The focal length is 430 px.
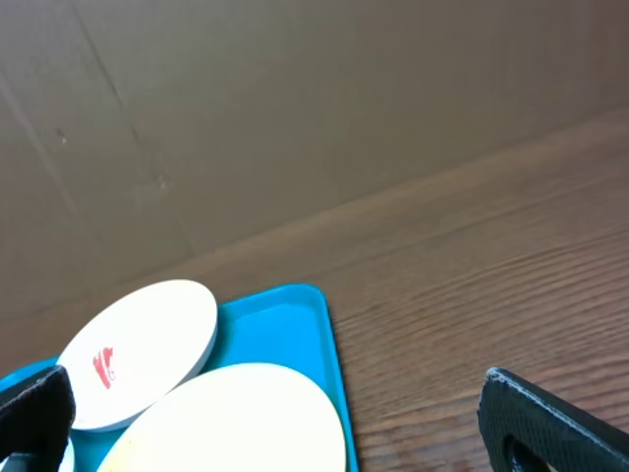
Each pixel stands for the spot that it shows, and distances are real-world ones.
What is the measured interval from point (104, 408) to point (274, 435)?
0.19 metres

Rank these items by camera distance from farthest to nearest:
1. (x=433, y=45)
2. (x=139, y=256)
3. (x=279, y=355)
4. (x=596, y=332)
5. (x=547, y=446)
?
(x=139, y=256)
(x=433, y=45)
(x=279, y=355)
(x=596, y=332)
(x=547, y=446)

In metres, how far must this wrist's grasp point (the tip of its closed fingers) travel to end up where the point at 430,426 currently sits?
0.22

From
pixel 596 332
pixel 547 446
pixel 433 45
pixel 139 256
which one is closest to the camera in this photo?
pixel 547 446

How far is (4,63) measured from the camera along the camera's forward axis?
0.51 m

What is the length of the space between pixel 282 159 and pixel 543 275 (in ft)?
1.18

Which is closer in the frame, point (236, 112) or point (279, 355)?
point (279, 355)

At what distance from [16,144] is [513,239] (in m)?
0.63

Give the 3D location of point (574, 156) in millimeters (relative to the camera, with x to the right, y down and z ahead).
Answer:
(300, -92, 521)

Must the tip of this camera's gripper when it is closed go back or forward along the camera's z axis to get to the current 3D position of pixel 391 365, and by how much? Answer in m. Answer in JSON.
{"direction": "forward", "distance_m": 0.241}

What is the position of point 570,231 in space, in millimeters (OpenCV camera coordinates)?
(231, -4, 407)

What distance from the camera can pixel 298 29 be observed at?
1.749ft

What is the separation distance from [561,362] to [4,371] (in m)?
0.61

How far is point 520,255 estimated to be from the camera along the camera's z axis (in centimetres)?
40.1

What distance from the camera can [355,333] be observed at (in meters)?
0.38

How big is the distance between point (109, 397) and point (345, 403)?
242 mm

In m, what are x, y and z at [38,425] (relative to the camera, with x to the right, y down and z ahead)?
(-0.053, 0.037, 0.077)

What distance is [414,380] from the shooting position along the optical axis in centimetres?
31.7

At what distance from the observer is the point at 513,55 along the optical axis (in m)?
0.57

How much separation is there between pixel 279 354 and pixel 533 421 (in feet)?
1.05

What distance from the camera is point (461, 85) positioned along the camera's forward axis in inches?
22.97

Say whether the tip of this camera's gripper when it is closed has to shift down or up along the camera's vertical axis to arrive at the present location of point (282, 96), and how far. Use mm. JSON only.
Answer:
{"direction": "up", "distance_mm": 221}

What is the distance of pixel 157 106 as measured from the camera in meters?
0.56

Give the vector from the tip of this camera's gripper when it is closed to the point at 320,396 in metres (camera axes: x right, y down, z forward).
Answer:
(0.013, 0.077, 0.202)

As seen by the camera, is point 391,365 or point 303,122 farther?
point 303,122

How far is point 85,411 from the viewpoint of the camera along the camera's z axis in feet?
1.26

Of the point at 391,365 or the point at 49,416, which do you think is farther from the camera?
the point at 391,365
